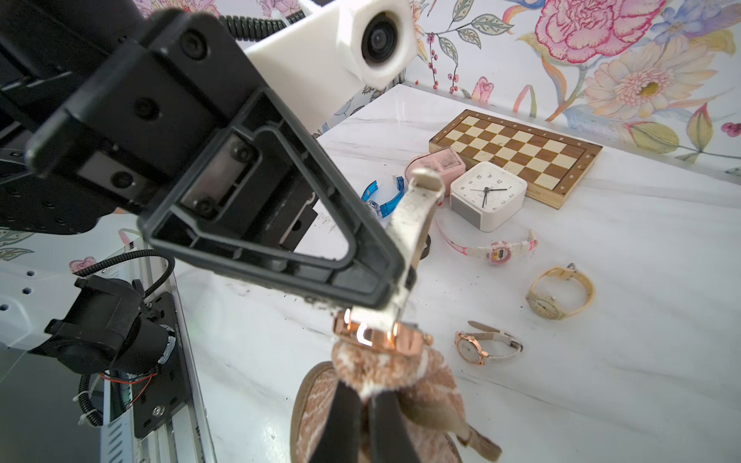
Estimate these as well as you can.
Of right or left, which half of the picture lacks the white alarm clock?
left
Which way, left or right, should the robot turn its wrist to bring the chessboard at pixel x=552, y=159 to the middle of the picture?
right
